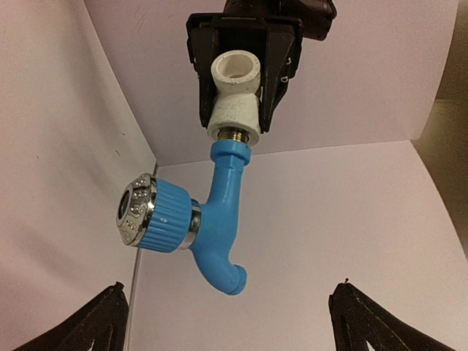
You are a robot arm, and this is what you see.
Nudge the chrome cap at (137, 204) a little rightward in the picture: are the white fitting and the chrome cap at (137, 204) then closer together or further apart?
closer together
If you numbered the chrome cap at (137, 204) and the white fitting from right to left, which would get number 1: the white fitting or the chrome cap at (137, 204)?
the white fitting
